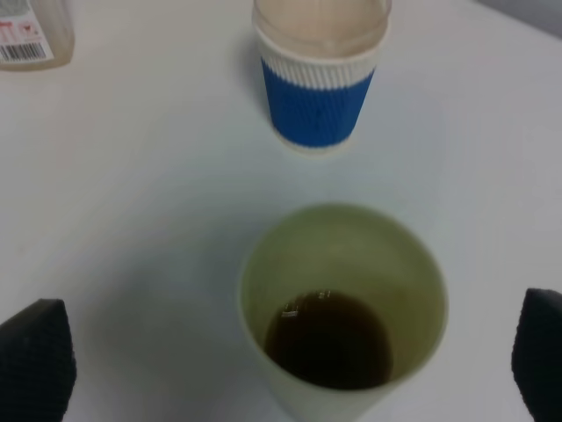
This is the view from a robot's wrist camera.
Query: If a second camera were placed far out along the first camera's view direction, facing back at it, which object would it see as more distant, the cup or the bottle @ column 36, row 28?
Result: the cup
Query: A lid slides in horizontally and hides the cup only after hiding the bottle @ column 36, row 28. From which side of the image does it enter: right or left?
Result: left
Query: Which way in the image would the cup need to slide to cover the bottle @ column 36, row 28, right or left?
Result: left
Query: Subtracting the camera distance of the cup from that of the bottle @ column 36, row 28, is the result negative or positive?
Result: positive
